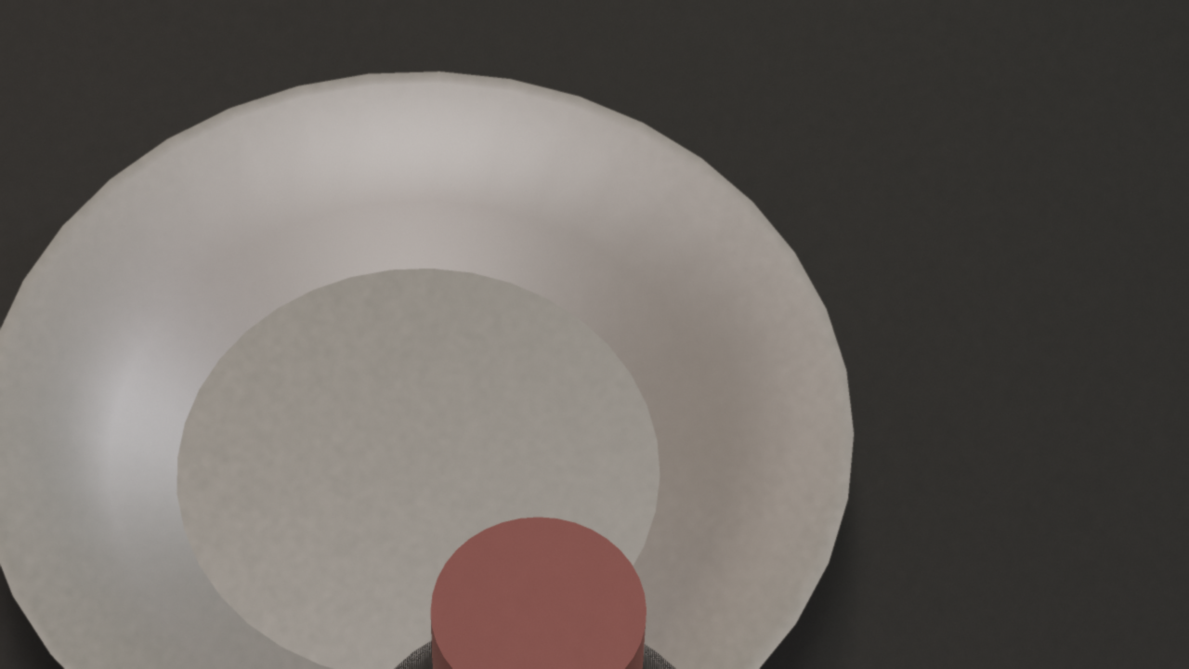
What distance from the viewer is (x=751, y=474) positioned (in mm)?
705

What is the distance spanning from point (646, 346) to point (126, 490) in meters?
0.108

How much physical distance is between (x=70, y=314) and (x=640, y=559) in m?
0.123

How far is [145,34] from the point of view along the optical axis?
2.551 ft

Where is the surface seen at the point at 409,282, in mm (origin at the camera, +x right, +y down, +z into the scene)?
(-38, -11, 739)

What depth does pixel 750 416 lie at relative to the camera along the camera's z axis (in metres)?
0.712

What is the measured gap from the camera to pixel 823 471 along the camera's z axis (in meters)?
0.696

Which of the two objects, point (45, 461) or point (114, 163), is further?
point (114, 163)

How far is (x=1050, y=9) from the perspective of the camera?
0.787 metres

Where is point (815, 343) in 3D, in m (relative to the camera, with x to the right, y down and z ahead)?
(0.043, 0.002, 0.712)

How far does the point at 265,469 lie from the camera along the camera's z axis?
0.713 m

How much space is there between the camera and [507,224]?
0.741 m

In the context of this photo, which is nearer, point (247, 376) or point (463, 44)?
point (247, 376)

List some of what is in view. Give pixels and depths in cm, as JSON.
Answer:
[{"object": "plate", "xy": [411, 382], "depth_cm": 72.5}]

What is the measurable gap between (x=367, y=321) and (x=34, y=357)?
68 millimetres

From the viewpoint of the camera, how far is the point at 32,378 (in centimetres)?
70.6

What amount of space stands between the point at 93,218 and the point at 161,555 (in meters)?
0.072
